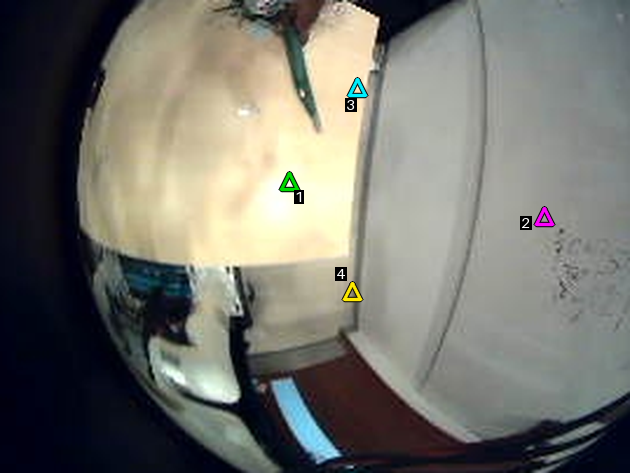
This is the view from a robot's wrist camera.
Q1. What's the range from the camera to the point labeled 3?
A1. 13.5in

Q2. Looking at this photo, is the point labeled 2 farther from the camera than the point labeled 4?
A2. no

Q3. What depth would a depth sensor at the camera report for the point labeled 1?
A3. 15.9in

